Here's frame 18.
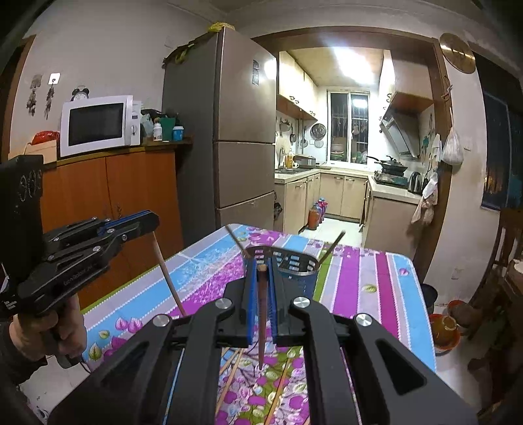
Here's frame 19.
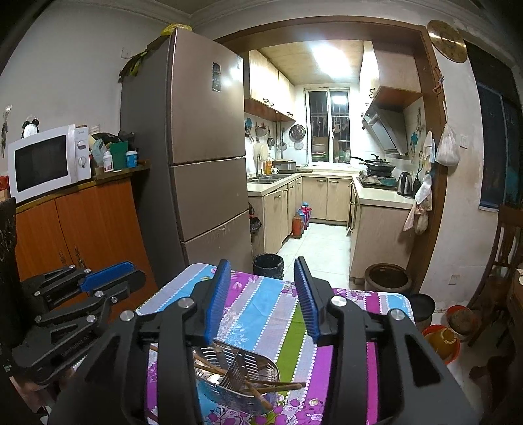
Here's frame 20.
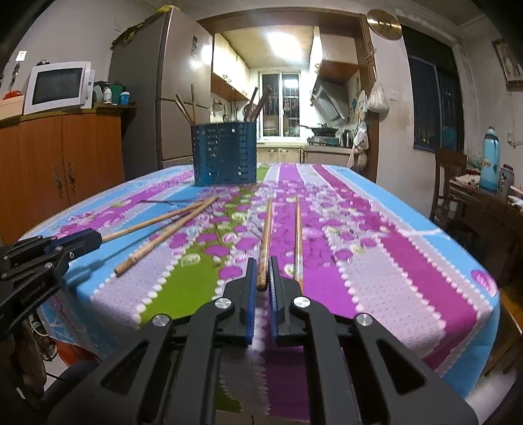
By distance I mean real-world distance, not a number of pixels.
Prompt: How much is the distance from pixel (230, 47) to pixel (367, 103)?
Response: about 2080 millimetres

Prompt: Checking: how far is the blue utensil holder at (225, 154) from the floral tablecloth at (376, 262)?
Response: about 349 millimetres

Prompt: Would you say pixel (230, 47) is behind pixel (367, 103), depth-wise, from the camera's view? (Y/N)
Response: Y

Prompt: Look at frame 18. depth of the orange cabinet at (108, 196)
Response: about 695 millimetres

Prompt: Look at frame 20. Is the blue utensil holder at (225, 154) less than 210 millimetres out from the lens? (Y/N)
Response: N

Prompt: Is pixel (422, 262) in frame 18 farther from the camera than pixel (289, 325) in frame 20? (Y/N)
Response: Y

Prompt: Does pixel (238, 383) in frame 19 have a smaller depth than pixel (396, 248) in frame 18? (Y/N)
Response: Y

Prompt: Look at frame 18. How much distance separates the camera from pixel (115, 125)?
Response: about 624 millimetres

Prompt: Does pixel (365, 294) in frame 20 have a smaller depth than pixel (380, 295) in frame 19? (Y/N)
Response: Y

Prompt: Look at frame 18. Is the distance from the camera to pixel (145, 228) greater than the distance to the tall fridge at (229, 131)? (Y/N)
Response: N

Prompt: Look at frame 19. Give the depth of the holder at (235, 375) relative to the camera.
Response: about 241 millimetres

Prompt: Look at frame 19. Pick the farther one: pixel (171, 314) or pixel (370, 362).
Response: pixel (370, 362)

